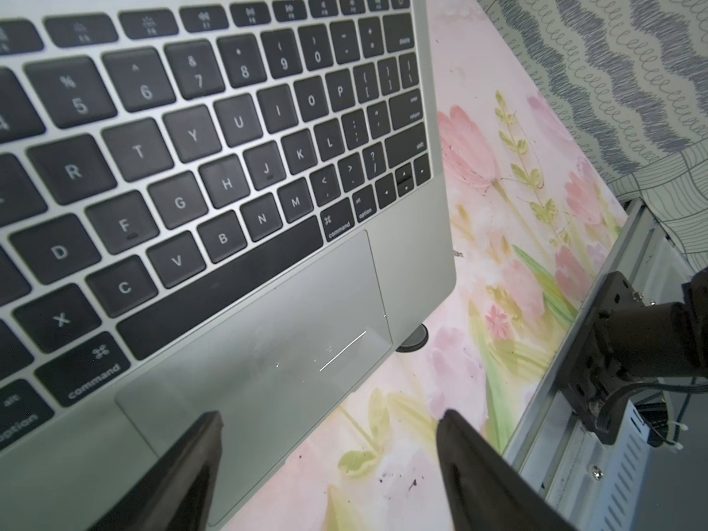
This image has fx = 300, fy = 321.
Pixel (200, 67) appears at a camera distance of 4.0 inches.
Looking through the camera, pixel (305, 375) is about 6.4 inches away.
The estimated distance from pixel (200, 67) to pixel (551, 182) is 17.4 inches.
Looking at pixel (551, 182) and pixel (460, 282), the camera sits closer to pixel (460, 282).
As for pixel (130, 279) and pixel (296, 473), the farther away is pixel (296, 473).
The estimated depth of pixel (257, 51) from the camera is 4.5 inches.
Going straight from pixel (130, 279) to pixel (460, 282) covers 10.0 inches.
